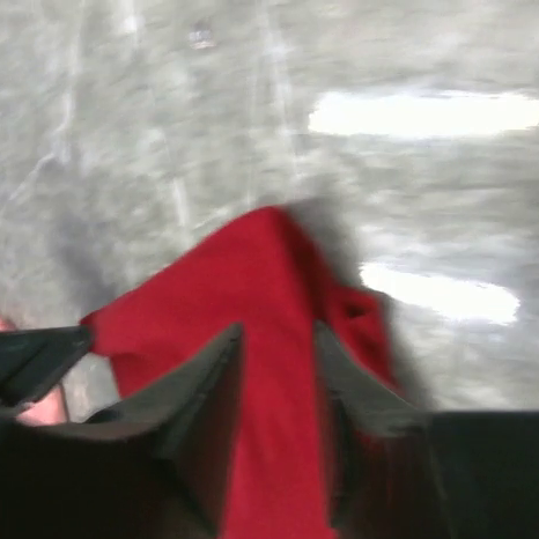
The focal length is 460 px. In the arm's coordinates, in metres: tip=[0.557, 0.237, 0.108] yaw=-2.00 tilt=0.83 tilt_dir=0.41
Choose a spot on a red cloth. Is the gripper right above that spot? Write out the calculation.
Red cloth: pixel (259, 274)
Going straight down, the gripper lands at: (397, 266)
Offset right in the image ≈ -0.062 m
Offset up in the image ≈ -0.012 m
Image right, in the arm's axes = (cos(yaw), sin(yaw)) = (cos(-2.00), sin(-2.00)) = (-0.416, -0.909)
Image up, in the arm's axes = (-sin(yaw), cos(yaw)) = (0.909, -0.416)
Move = offset right · image right + offset up · image up = -0.062 · (-0.416, -0.909) + (-0.012) · (0.909, -0.416) = (0.015, 0.061) m
New position = tip + move = (0.557, 0.237) + (0.015, 0.061) = (0.572, 0.298) m
Length of the move = √(0.015² + 0.061²) = 0.063 m
Lined up (within 0.02 m)? 0.063 ≥ 0.02, so no
